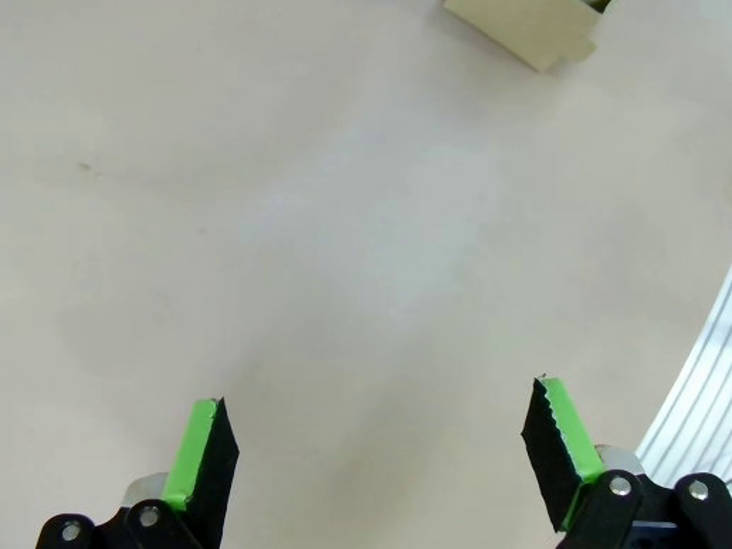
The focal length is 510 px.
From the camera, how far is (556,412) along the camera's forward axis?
0.114m

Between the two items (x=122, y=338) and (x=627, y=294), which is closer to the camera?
(x=122, y=338)

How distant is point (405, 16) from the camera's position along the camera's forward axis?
0.318m

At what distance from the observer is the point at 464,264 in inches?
12.66

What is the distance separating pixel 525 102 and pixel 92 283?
0.310m

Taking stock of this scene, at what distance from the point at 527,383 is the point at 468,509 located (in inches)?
3.75

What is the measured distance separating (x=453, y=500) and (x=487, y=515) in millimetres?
30

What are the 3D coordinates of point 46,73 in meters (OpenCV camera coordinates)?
(-0.223, -0.142, 0.293)

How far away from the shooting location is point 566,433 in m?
0.106

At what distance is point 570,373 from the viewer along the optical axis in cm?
33.0

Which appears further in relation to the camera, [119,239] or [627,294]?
[627,294]

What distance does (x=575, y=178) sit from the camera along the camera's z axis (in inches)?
13.00

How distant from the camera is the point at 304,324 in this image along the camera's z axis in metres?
0.311

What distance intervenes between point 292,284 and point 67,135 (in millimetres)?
184

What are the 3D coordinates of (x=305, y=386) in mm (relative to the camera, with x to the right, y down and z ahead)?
(-37, 69, 311)

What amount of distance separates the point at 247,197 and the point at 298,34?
114 millimetres

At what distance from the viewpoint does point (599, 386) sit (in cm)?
33.2

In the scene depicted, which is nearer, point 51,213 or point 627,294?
point 51,213

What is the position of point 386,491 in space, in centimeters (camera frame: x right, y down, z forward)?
(1.4, 14.1, 31.6)

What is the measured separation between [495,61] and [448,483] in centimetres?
28.5

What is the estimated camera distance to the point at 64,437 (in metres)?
0.294
